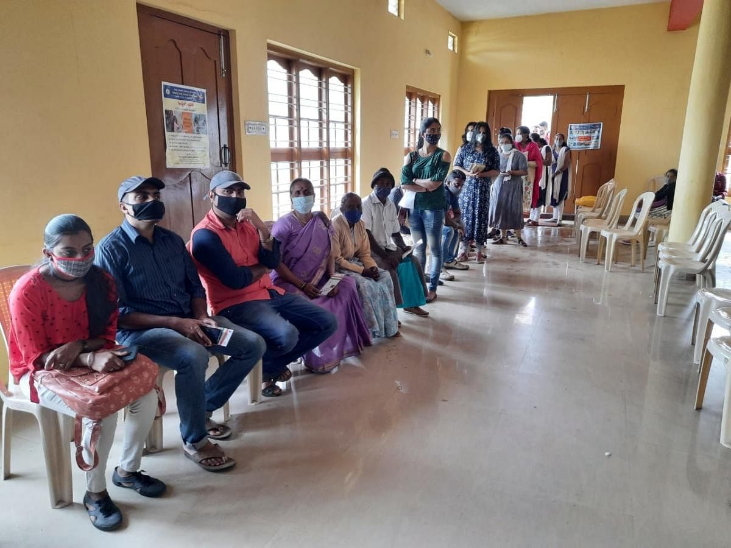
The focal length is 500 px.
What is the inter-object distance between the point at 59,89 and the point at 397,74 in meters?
4.99

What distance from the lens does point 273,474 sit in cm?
203

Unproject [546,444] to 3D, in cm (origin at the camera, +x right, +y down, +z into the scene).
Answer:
(81, 77, 226)

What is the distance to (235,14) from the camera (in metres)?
3.90

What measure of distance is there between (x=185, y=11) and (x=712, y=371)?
4.12 m

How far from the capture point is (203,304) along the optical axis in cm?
226

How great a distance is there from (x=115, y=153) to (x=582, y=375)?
10.1 ft

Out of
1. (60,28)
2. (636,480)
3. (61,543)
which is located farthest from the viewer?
(60,28)

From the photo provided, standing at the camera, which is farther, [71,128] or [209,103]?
[209,103]

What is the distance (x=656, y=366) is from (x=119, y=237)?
3067 mm

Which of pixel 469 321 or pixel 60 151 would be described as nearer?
pixel 60 151

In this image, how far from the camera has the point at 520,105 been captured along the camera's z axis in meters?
9.22

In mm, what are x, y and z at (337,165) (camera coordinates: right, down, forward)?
(-327, -1277, 5930)

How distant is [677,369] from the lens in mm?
3045

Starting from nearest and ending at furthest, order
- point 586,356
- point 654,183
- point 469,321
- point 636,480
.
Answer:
1. point 636,480
2. point 586,356
3. point 469,321
4. point 654,183

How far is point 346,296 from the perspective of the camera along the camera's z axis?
3074 millimetres

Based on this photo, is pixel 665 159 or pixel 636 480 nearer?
pixel 636 480

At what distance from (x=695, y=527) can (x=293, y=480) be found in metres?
1.47

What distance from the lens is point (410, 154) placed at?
422 cm

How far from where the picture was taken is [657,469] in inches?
82.3

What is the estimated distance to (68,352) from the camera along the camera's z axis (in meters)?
1.70

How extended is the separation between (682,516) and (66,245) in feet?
7.80

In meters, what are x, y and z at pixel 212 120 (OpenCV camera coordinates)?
(-1.17, -1.17, 3.84)
